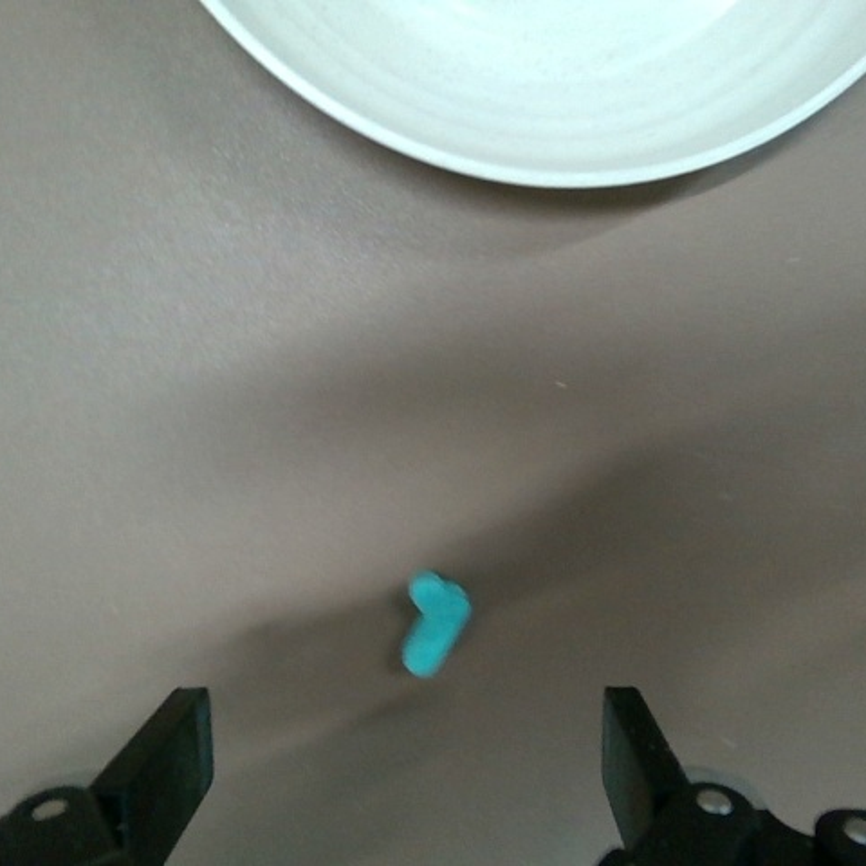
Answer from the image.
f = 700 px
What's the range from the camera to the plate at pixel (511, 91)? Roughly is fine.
Approximately 6 inches.
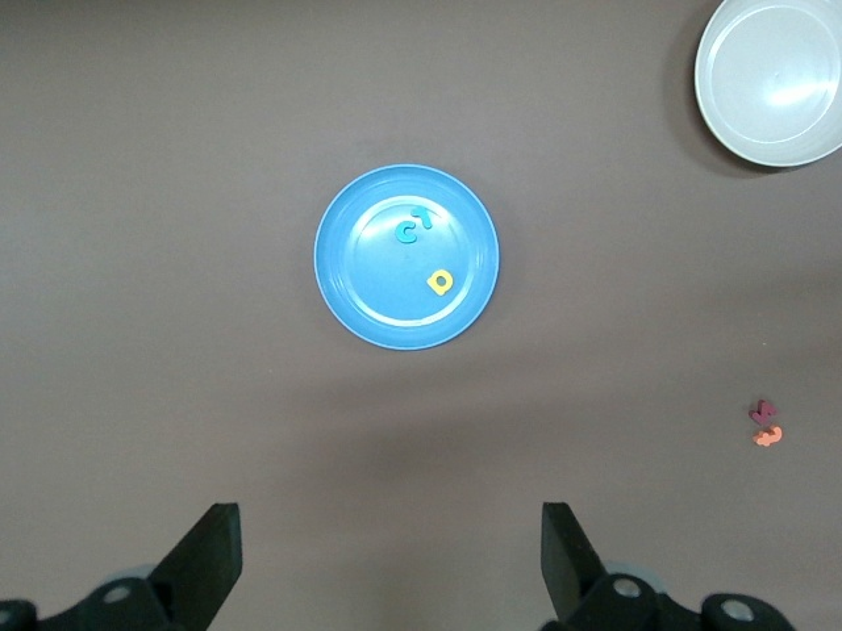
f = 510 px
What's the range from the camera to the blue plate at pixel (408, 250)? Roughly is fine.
Approximately 22 inches.
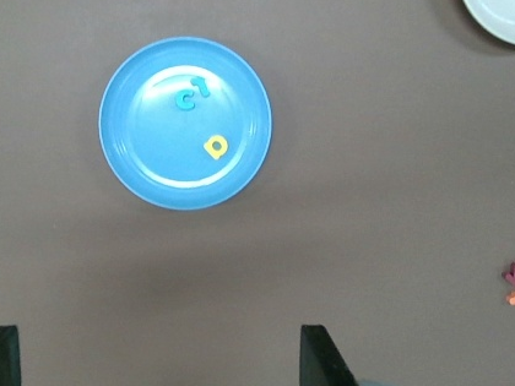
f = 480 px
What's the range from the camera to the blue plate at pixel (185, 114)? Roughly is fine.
Approximately 22 inches.
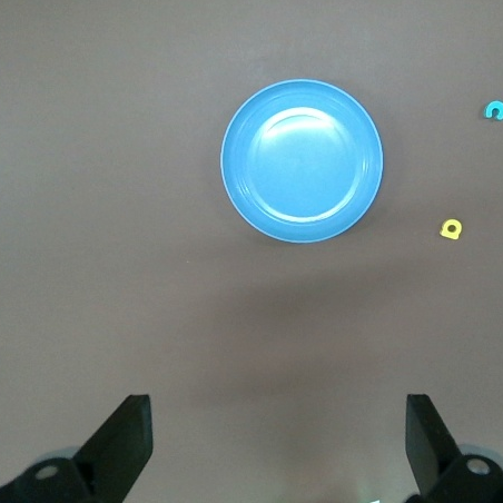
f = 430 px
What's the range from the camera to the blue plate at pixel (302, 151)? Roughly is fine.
Approximately 21 inches.
